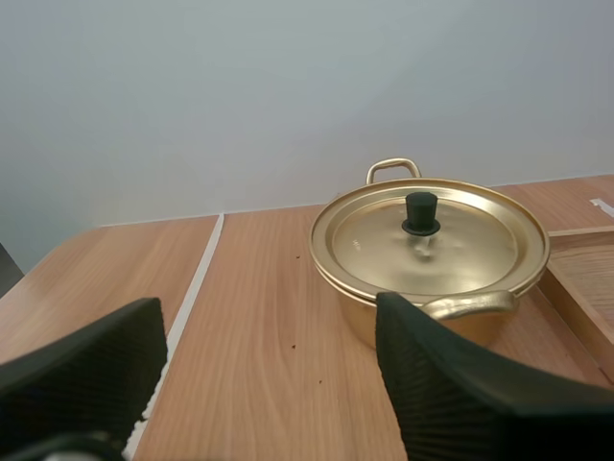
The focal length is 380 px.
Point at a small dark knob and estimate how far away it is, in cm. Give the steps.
Pixel: (420, 223)
Opposite edges: (421, 192), (421, 235)
Span in the image = 235 - 192 = 43 px
True span ~ 3.2 cm
Depth = focal length * true span / span in the image = 380 * 3.2 / 43 = 28.3 cm
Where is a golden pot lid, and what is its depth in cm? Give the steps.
Pixel: (378, 240)
Opposite edges: (325, 208), (533, 283)
Span in the image = sqrt((533 - 325)**2 + (283 - 208)**2) = 221 px
True span ~ 16.9 cm
Depth = focal length * true span / span in the image = 380 * 16.9 / 221 = 29.1 cm
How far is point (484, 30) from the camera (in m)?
0.39
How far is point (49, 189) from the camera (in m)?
0.49
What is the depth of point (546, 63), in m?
0.41
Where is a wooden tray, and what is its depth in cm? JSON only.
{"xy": [577, 283], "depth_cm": 30.5}
